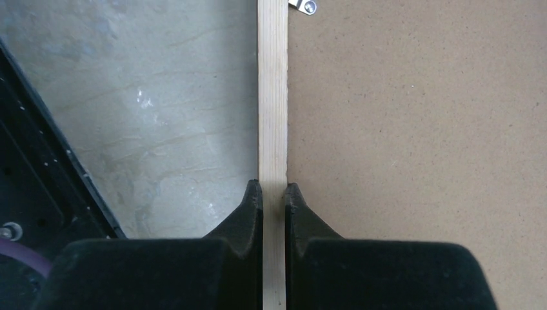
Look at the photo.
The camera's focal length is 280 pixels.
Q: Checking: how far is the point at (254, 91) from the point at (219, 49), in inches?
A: Around 1.4 in
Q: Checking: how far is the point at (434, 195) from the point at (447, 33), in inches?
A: Around 4.2 in
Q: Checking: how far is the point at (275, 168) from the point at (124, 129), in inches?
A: Around 4.8 in
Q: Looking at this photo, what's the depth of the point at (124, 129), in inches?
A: Around 7.6 in
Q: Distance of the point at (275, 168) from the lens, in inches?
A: Around 5.4 in
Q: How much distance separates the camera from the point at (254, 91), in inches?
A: Around 7.5 in
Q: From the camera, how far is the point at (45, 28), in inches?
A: Around 7.3 in
